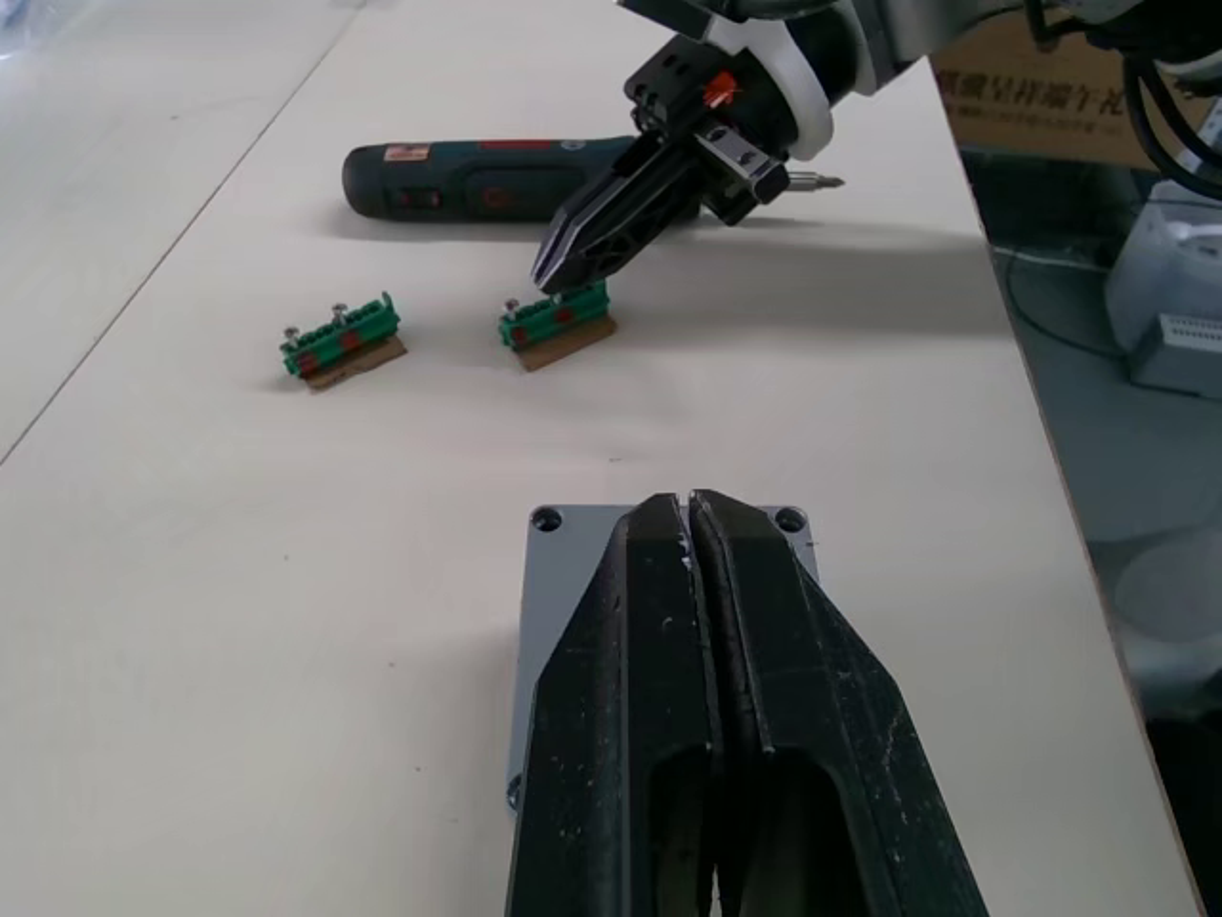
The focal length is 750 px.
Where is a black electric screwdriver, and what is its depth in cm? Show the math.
Position in the image: (480, 176)
Edge pixels: (487, 140), (489, 220)
Apparent size = √((489 − 487)² + (220 − 140)²) = 80 px
Real size ≈ 3.6 cm
Distance = focal length × real size ÷ apparent size = 750 × 3.6 ÷ 80 = 33.8 cm
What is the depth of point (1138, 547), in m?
0.39
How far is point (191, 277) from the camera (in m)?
0.35
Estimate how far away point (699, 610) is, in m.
0.07
